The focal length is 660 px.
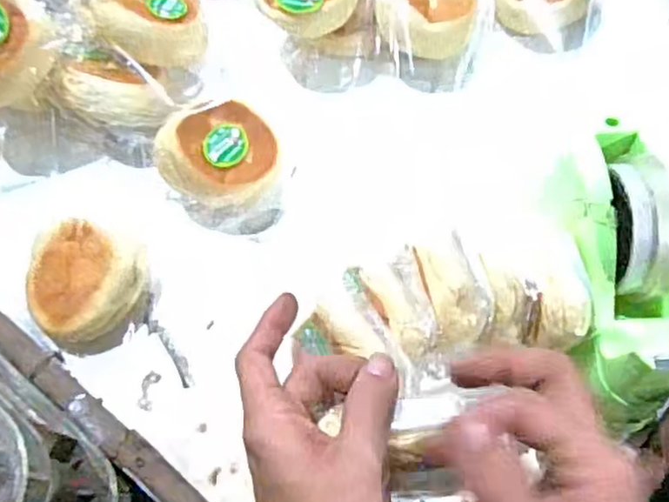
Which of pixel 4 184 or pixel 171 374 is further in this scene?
pixel 4 184

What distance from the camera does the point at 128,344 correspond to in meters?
0.491

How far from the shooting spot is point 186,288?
1.684 ft

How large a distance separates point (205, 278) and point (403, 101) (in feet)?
0.785

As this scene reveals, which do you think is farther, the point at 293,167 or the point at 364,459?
the point at 293,167

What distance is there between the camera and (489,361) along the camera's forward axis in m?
0.288

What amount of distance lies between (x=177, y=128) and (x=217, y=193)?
0.183ft

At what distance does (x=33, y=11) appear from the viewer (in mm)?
505

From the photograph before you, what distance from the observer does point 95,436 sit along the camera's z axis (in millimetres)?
462

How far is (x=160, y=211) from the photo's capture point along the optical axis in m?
0.542

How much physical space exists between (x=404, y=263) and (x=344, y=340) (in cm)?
6.3

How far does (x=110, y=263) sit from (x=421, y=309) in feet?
0.732

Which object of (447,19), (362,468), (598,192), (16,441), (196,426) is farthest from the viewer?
(447,19)

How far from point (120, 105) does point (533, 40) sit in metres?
0.359

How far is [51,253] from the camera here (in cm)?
48.6

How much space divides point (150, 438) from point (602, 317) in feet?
1.041

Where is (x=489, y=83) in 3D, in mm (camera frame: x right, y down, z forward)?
(139, -150, 594)

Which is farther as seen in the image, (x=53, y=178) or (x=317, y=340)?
(x=53, y=178)

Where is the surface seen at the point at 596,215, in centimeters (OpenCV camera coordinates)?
(16.8, -2.3, 42.5)

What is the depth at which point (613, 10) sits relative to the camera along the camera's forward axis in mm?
610

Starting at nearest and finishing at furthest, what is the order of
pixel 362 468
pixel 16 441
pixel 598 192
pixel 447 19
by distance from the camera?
1. pixel 362 468
2. pixel 16 441
3. pixel 598 192
4. pixel 447 19

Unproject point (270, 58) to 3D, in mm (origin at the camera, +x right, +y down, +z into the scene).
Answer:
(-57, -172, 594)

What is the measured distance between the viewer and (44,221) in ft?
1.745
